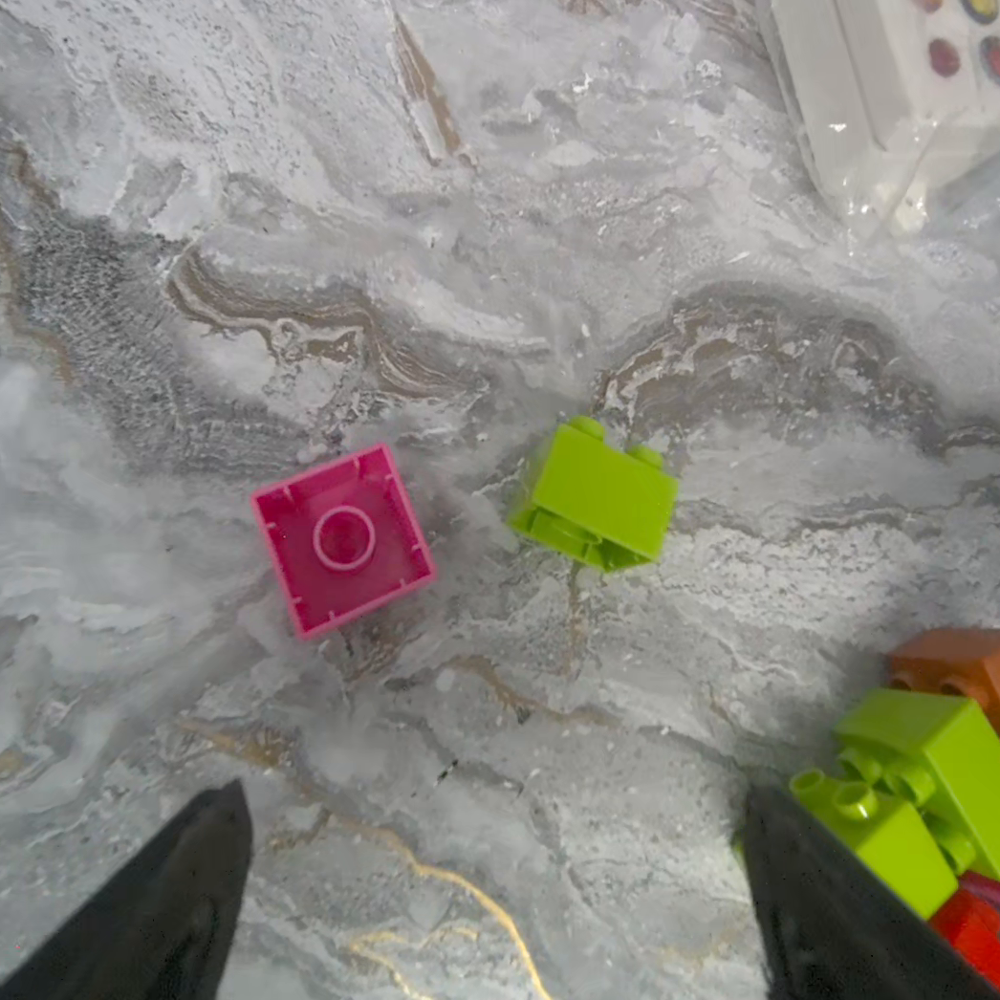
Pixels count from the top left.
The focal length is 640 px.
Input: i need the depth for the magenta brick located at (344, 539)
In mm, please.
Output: 146 mm
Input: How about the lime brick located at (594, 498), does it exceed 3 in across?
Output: no
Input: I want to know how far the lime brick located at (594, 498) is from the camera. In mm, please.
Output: 145 mm
